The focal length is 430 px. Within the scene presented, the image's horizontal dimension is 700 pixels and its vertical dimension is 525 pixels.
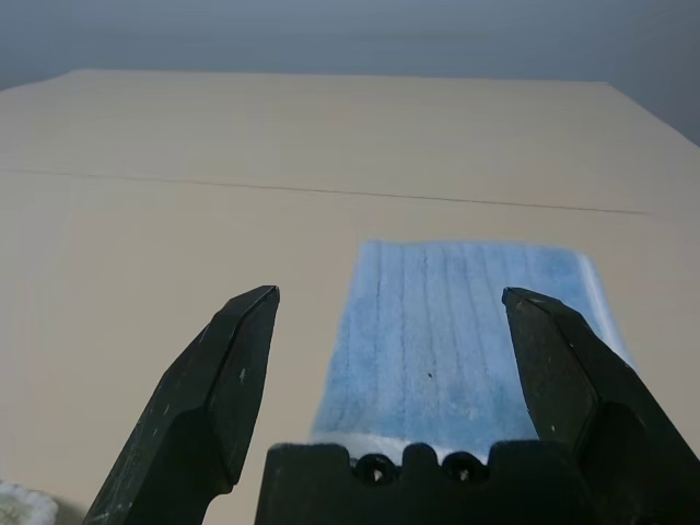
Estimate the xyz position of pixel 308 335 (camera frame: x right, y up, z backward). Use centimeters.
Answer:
(-1.9, -4.0, -23.5)

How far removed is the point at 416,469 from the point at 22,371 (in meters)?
0.237

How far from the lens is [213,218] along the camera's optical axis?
34.6cm

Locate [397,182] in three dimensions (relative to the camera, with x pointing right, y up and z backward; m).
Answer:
(0.049, 0.072, -0.391)

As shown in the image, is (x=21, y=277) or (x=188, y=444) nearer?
(x=188, y=444)

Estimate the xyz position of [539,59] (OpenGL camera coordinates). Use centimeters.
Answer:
(33.4, 34.4, -72.6)

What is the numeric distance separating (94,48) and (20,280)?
2.730ft

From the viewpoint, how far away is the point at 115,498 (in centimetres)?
6.1

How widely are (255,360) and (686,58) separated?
888mm

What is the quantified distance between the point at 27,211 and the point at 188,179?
13.6 cm

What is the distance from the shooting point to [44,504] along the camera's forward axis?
160 mm

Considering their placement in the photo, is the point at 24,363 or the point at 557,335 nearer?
the point at 557,335

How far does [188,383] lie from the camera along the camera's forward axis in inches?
3.13

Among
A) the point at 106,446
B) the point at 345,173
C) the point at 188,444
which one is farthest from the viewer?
the point at 345,173

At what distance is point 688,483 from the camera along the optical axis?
6.2 centimetres

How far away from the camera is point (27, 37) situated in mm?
925

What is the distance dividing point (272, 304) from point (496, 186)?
12.33 inches

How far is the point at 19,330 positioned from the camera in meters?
0.243

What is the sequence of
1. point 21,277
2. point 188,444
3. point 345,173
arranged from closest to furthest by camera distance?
1. point 188,444
2. point 21,277
3. point 345,173

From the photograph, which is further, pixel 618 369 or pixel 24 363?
pixel 24 363

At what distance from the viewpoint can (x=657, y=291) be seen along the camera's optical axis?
25.4cm

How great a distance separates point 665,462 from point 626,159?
44.2cm

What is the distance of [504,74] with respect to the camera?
75.1 cm
